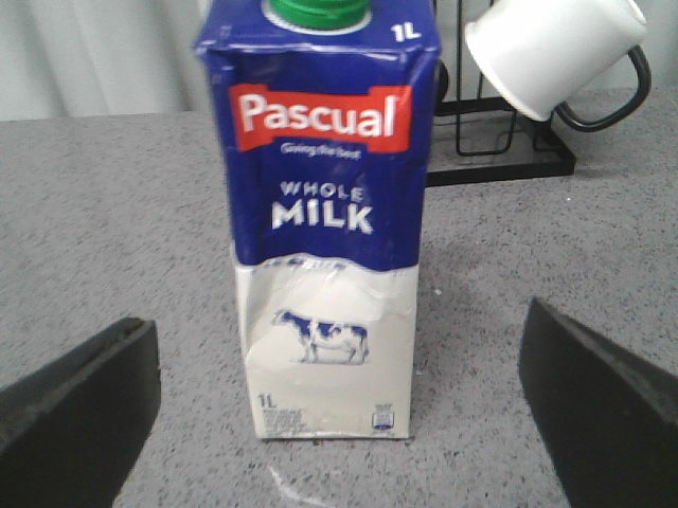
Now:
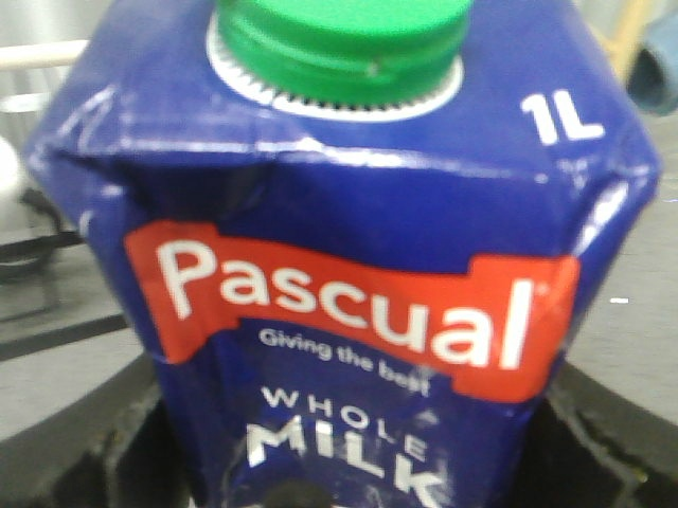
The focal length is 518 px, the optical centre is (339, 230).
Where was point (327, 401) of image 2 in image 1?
moved
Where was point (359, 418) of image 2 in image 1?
moved
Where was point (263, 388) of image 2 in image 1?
moved
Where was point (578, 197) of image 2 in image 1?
moved
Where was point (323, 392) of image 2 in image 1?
moved
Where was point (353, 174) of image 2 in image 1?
moved
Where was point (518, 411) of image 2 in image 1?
on the gripper
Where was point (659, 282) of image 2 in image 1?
out of view
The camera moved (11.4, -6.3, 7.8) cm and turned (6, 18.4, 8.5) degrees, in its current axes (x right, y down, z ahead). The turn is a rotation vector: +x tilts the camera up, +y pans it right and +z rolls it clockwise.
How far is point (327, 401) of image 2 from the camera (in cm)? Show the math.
Same point in image 1: it moved, so can't triangulate
Depth ≈ 7.4 cm
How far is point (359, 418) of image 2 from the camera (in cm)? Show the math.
Same point in image 1: it moved, so can't triangulate
Depth ≈ 7.5 cm
